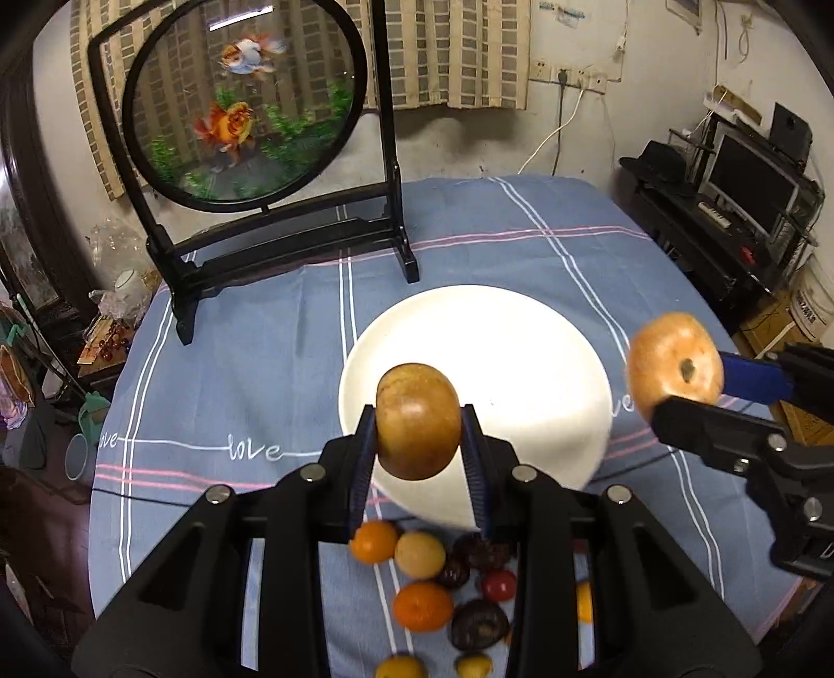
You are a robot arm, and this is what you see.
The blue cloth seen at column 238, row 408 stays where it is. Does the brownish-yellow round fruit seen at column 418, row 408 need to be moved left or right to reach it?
Left.
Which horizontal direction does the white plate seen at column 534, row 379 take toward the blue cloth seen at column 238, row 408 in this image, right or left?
Left.
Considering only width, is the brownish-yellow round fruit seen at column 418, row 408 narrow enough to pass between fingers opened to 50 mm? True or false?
True.
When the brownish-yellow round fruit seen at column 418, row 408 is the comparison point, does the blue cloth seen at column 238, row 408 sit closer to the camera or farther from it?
Farther.
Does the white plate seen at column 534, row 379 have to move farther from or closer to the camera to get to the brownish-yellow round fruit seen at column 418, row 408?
Closer.
